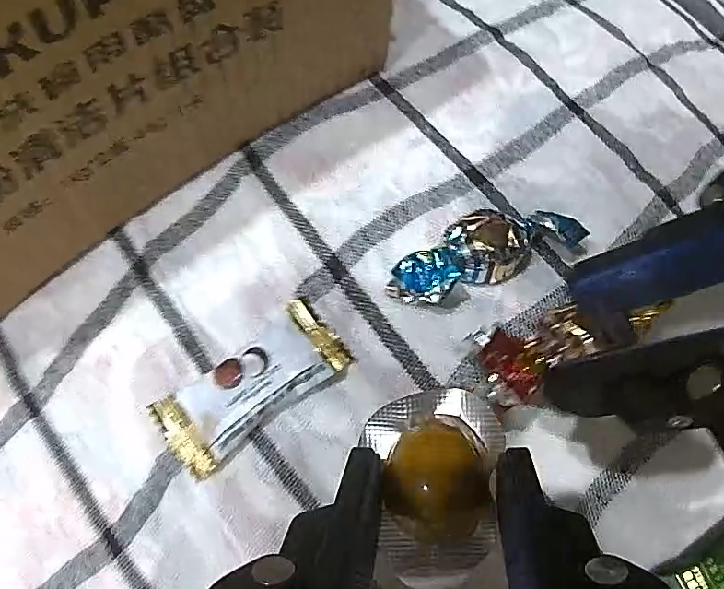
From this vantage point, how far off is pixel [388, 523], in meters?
0.118 m

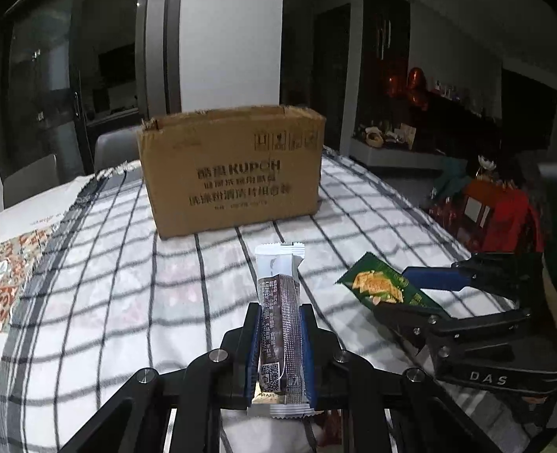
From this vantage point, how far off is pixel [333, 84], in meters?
2.606 m

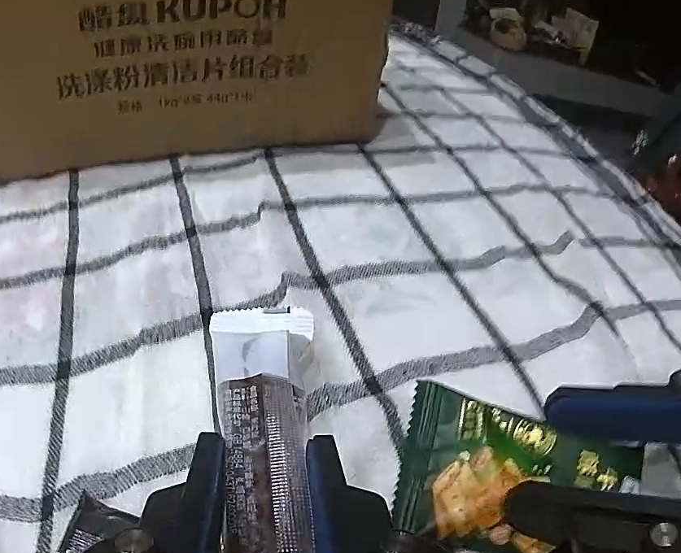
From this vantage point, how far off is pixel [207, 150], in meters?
0.273 m

